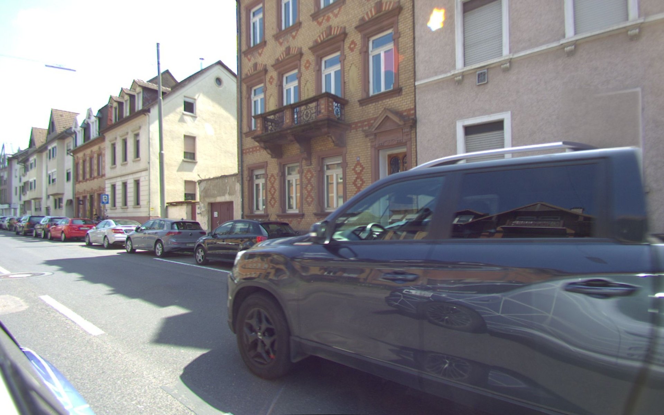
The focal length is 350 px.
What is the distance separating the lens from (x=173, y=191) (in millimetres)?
24193

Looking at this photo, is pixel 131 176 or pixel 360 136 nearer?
pixel 360 136

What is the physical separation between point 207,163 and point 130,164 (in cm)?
533

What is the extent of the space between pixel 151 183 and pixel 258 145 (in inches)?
516

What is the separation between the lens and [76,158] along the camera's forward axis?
34.0 m

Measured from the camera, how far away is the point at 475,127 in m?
9.18

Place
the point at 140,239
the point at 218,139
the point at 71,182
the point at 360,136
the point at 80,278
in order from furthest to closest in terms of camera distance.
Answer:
1. the point at 71,182
2. the point at 218,139
3. the point at 140,239
4. the point at 360,136
5. the point at 80,278

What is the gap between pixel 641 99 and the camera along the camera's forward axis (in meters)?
6.96

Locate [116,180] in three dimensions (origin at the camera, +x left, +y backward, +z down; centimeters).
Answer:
(1651, -2700, -196)

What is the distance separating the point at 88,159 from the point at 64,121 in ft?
38.2

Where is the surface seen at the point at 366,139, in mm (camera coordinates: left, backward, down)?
(-1299, -11329, -2117)

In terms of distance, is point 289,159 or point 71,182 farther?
point 71,182

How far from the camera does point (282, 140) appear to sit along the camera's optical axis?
43.3ft

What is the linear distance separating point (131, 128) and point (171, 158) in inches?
162

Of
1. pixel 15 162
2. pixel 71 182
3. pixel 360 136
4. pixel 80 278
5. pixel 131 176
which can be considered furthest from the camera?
pixel 15 162

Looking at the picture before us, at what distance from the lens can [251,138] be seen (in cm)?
1548

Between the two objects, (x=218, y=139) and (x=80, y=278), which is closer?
(x=80, y=278)

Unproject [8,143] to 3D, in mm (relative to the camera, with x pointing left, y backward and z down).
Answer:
(54325, -58929, -10464)

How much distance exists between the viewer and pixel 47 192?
39.9 m

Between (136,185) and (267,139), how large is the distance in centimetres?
1642

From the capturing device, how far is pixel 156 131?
23338 millimetres

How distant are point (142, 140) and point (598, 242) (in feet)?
87.1

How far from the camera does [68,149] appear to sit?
36.8 metres
